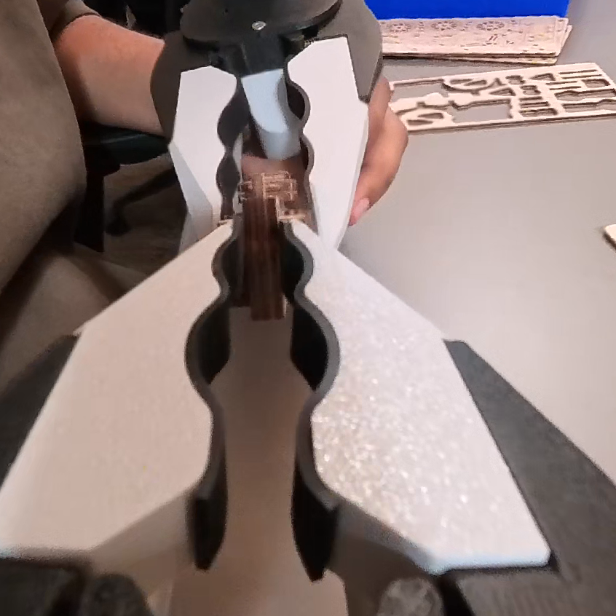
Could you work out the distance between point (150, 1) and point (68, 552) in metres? 1.247 m
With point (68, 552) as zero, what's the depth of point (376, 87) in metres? 0.176 m
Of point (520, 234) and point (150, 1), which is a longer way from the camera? point (150, 1)
